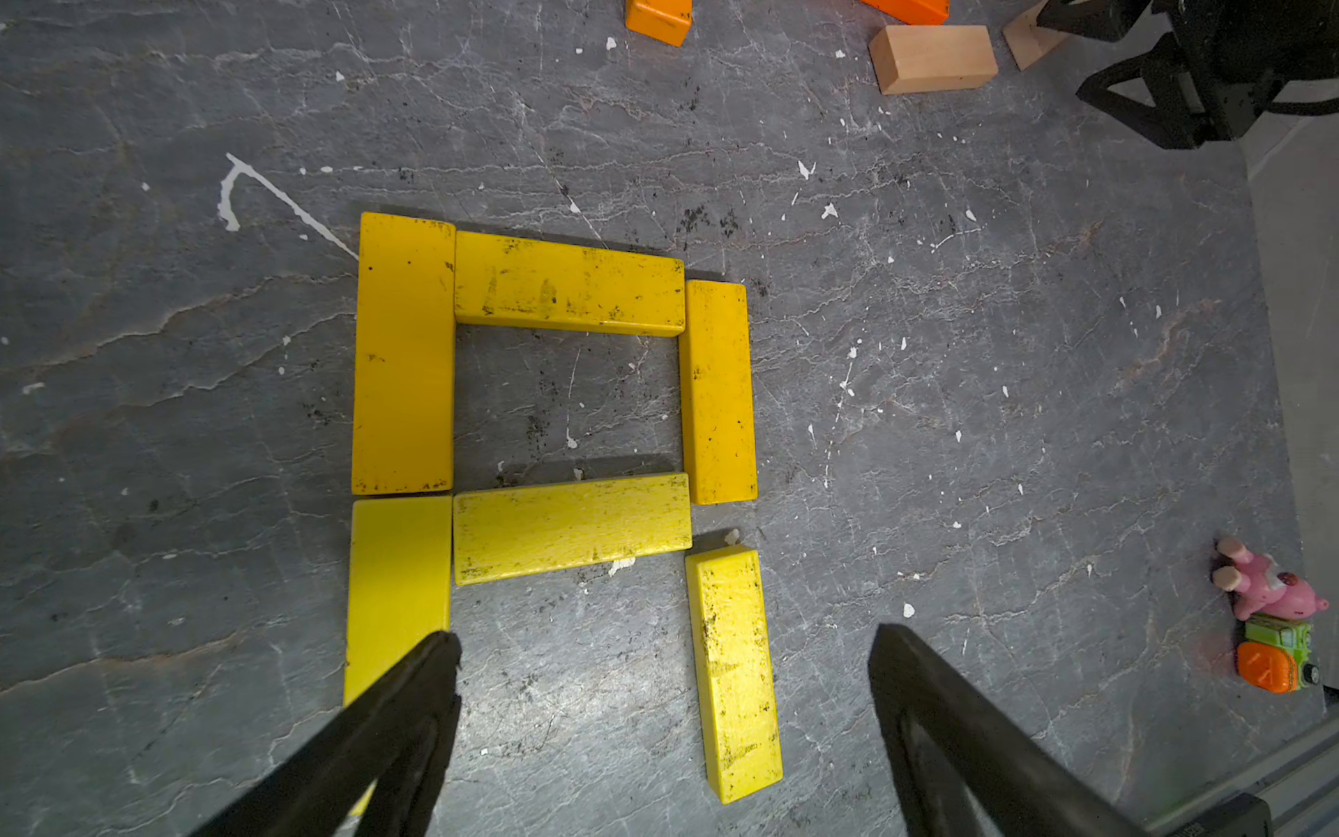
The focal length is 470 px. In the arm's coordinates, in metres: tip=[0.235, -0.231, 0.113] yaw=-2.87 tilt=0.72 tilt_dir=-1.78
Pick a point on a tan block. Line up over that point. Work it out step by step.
Tan block: pixel (934, 57)
Spot straight below the gripper: (574, 573)
Error right in the image ≈ 0.198 m
Error up in the image ≈ 0.261 m
Image right, in the arm's axes = (cos(yaw), sin(yaw)) = (cos(-2.87), sin(-2.87)) = (-0.963, -0.268)
Image up, in the arm's axes = (-sin(yaw), cos(yaw)) = (0.268, -0.963)
Move = error right × image right + error up × image up = 0.198 × (-0.963, -0.268) + 0.261 × (0.268, -0.963) = (-0.121, -0.304) m
Target = tip + move = (0.235, -0.231) + (-0.121, -0.304) = (0.114, -0.535) m
Length of the move = √((-0.121)² + (-0.304)²) = 0.327 m
Lined up to begin with (within 0.02 m)? 0.327 ≥ 0.02, so no
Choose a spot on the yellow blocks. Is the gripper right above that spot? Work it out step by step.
Yellow blocks: pixel (570, 284)
Spot straight below the gripper: (574, 573)
Error right in the image ≈ -0.008 m
Error up in the image ≈ 0.105 m
Image right, in the arm's axes = (cos(yaw), sin(yaw)) = (cos(-2.87), sin(-2.87)) = (-0.963, -0.268)
Image up, in the arm's axes = (-sin(yaw), cos(yaw)) = (0.268, -0.963)
Move = error right × image right + error up × image up = -0.008 × (-0.963, -0.268) + 0.105 × (0.268, -0.963) = (0.036, -0.099) m
Target = tip + move = (0.235, -0.231) + (0.036, -0.099) = (0.271, -0.330) m
Length of the move = √(0.036² + (-0.099)²) = 0.105 m
Lined up (within 0.02 m)? 0.105 ≥ 0.02, so no
